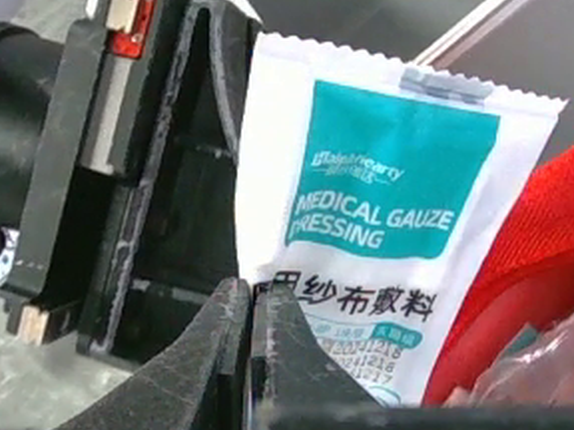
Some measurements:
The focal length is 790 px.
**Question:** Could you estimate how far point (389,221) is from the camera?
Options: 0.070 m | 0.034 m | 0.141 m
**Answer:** 0.141 m

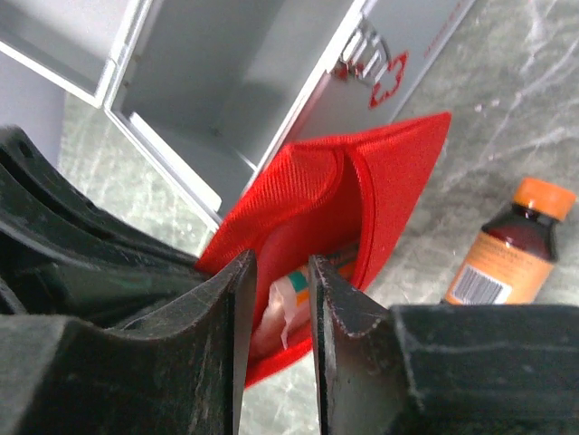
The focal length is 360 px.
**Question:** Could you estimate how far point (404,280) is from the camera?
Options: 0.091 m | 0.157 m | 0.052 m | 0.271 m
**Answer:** 0.271 m

